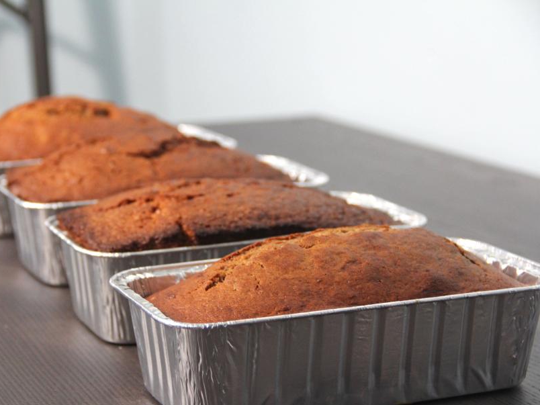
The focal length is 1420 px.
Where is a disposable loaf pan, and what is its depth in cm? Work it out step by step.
Location: (109, 264)
Opposite edges: (72, 293), (421, 215)
Apparent size = √((421 − 72)² + (293 − 215)²) = 358 px
Physical size ≈ 22.1 cm
Distance = focal length × physical size ÷ apparent size = 1420 × 22.1 ÷ 358 = 87.7 cm
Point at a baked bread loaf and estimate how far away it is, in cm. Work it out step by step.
Location: (327, 274)
Opposite edges: (147, 298), (515, 279)
Apparent size = √((515 − 147)² + (298 − 279)²) = 368 px
Physical size ≈ 19.9 cm
Distance = focal length × physical size ÷ apparent size = 1420 × 19.9 ÷ 368 = 76.8 cm
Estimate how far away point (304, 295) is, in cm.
75.0
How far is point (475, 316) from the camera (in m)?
0.764
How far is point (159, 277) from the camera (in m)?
0.817
